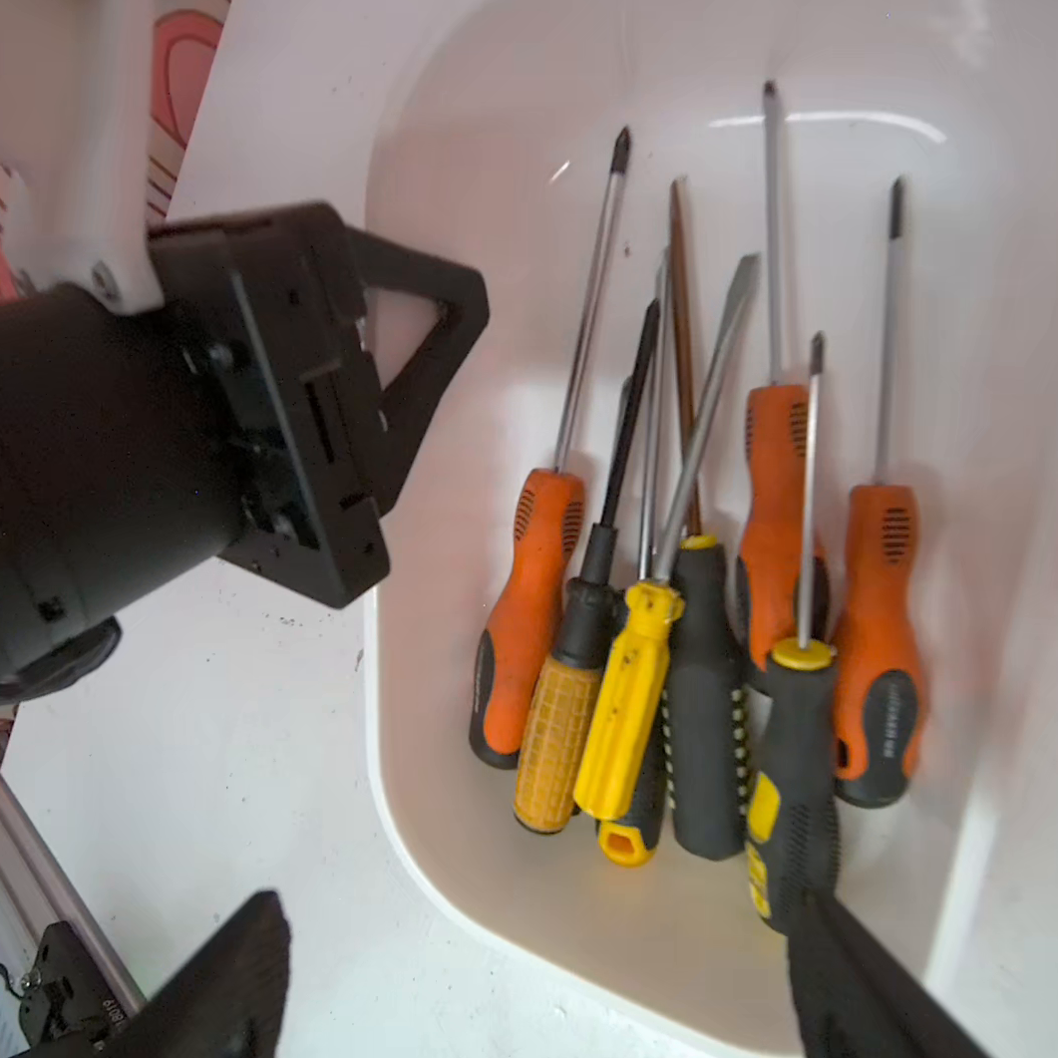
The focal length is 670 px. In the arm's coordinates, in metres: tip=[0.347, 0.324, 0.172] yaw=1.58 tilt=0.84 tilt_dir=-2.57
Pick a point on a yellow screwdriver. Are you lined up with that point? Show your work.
Yellow screwdriver: at (640, 651)
Spot straight below the gripper: (761, 818)
Offset right in the picture: about -0.031 m
Offset up in the picture: about 0.044 m
Picture right, in the arm's axes = (cos(yaw), sin(yaw)) = (cos(1.58), sin(1.58)) = (-0.009, 1.000)
Picture up, in the arm's axes = (-sin(yaw), cos(yaw)) = (-1.000, -0.009)
Move = offset right * picture right + offset up * picture up = -0.031 * (-0.009, 1.000) + 0.044 * (-1.000, -0.009) = (-0.044, -0.031) m
Goal = tip + move = (0.347, 0.324) + (-0.044, -0.031) = (0.303, 0.293) m
Length of the move = sqrt((-0.044)^2 + (-0.031)^2) = 0.054 m
Lined up (within 0.02 m)? 0.054 >= 0.02, so no
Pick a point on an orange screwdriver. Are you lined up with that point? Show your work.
Orange screwdriver: at (547, 523)
Spot straight below the gripper: (761, 818)
Offset right in the picture: about -0.065 m
Offset up in the picture: about 0.087 m
Picture right, in the arm's axes = (cos(yaw), sin(yaw)) = (cos(1.58), sin(1.58)) = (-0.009, 1.000)
Picture up, in the arm's axes = (-sin(yaw), cos(yaw)) = (-1.000, -0.009)
Move = offset right * picture right + offset up * picture up = -0.065 * (-0.009, 1.000) + 0.087 * (-1.000, -0.009) = (-0.086, -0.066) m
Goal = tip + move = (0.347, 0.324) + (-0.086, -0.066) = (0.261, 0.258) m
Length of the move = sqrt((-0.086)^2 + (-0.066)^2) = 0.108 m
Lined up (within 0.02 m)? 0.108 >= 0.02, so no
